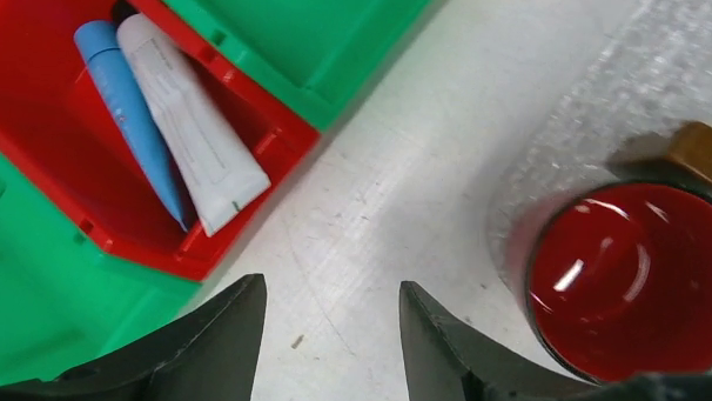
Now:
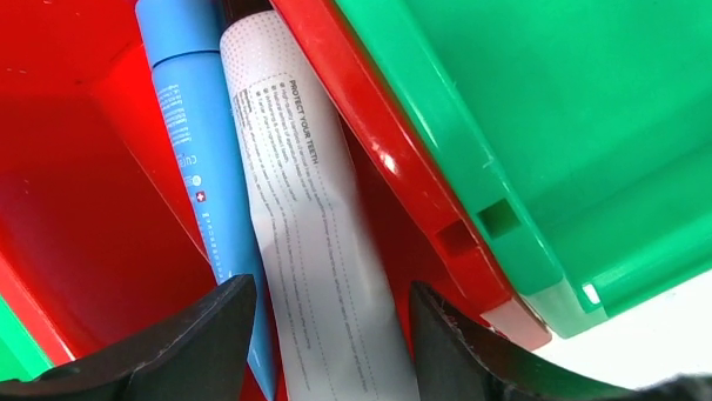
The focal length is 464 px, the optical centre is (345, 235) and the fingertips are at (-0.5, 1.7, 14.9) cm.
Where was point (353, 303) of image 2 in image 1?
[206, 128]
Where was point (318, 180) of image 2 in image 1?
[175, 78]
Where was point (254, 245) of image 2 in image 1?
[155, 130]
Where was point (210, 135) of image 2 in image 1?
[122, 85]
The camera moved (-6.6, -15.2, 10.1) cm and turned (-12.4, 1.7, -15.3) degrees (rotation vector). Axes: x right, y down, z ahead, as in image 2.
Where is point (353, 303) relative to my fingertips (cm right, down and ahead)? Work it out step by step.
Same point in image 1: (206, 128)
Lens distortion: small
Corrected for the turn = (206, 128) rotated by (12.4, -1.7, 15.3) degrees = (229, -25)
Shift in y = -25 - 303 = -328 px
Pixels from centre = -25 - 235 = -260 px
Depth = (focal length * move down - pixels from centre * move ahead) / shift = (464 * (-15.2) - (-260) * 10.1) / (-328) = (-7052.8 - (-2626)) / (-328) = -4426.8 / (-328) = 13.5 cm
Right of the camera = (x - centre x) * depth / focal length = (353 - 345) * 13.5 / 464 = 0.2 cm
Down from the camera = (y - centre y) * depth / focal length = (303 - 235) * 13.5 / 464 = 2.0 cm
Offset = (right, down, depth) - fingertips = (0.2, 2.0, 13.5) - (-0.5, 1.7, 14.9) = (0.7, 0.3, -1.4) cm
Would closing now pinch that exact spot? yes
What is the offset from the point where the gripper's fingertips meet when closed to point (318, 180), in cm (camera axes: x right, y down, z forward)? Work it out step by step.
Same point in image 1: (175, 78)
Lens distortion: small
Corrected for the turn = (175, 78) rotated by (12.4, -1.7, 15.3) degrees = (206, -95)
Shift in y = -95 - 180 = -275 px
Pixels from centre = -95 - 235 = -330 px
Depth = (focal length * move down - pixels from centre * move ahead) / shift = (464 * (-15.2) - (-330) * 10.1) / (-275) = (-7052.8 - (-3333)) / (-275) = -3719.8 / (-275) = 13.5 cm
Right of the camera = (x - centre x) * depth / focal length = (318 - 345) * 13.5 / 464 = -0.8 cm
Down from the camera = (y - centre y) * depth / focal length = (180 - 235) * 13.5 / 464 = -1.6 cm
Offset = (right, down, depth) - fingertips = (-0.8, -1.6, 13.5) - (-0.5, 1.7, 14.9) = (-0.3, -3.3, -1.4) cm
Would closing now pinch that exact spot? no
